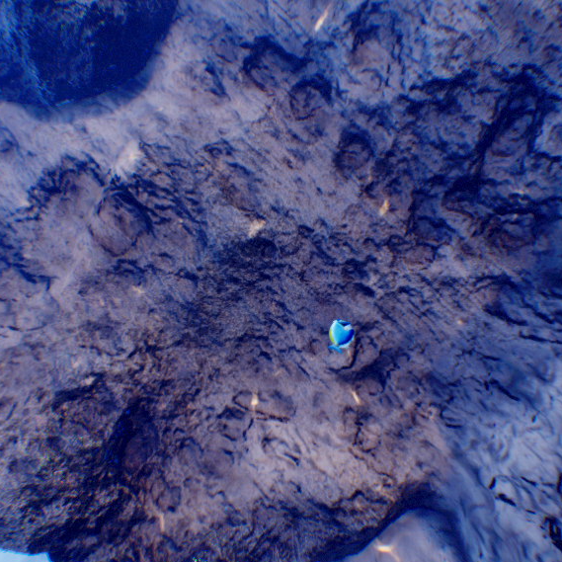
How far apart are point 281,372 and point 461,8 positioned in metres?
4.30

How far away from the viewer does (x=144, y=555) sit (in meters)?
2.94

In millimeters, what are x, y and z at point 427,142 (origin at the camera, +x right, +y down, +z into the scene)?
(1650, -1550, 3578)

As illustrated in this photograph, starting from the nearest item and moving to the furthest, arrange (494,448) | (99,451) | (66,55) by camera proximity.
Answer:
(99,451) → (494,448) → (66,55)

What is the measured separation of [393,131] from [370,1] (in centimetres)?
138

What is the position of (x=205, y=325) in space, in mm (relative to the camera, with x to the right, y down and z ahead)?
(-908, 547, 3850)

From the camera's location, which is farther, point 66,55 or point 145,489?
point 66,55

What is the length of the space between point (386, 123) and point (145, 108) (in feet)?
9.54

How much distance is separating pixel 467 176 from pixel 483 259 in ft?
3.19

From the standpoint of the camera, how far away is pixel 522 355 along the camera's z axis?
3.53m

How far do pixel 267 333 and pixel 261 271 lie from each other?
30.7 inches

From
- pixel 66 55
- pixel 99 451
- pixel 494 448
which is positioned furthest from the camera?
pixel 66 55

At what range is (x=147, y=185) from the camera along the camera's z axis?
362cm

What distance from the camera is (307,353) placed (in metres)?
3.89

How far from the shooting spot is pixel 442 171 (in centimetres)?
363

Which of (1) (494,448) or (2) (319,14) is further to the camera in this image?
(2) (319,14)

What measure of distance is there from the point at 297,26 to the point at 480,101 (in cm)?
229

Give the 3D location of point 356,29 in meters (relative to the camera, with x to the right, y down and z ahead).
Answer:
(0.85, -2.82, 3.63)

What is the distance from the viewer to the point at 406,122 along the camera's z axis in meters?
3.58

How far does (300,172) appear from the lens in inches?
152

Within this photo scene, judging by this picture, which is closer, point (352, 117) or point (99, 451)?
point (99, 451)

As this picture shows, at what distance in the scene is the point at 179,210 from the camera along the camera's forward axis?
146 inches

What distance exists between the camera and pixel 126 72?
13.6 feet
